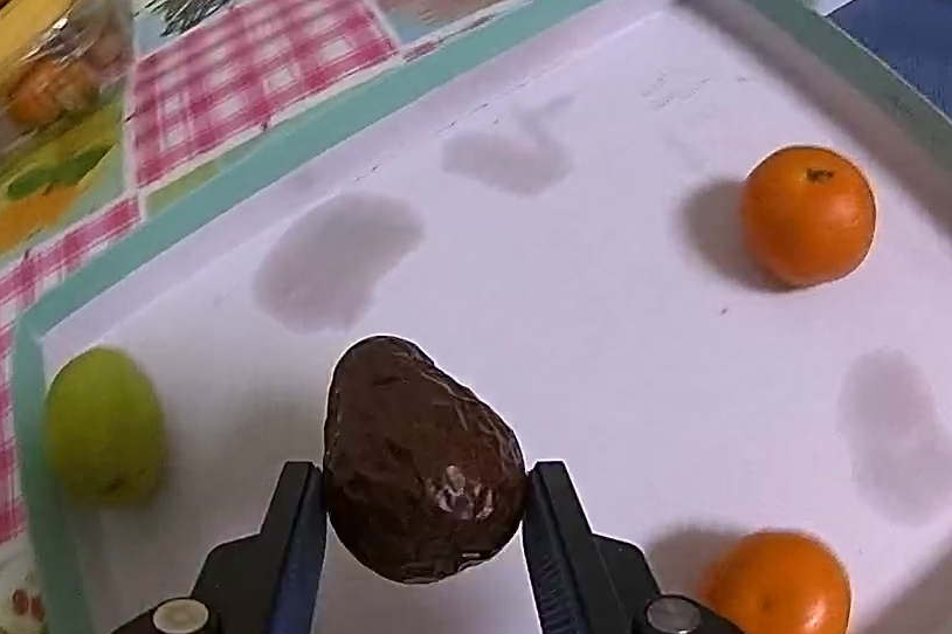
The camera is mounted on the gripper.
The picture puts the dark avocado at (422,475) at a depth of 10cm.
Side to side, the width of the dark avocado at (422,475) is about 4cm.
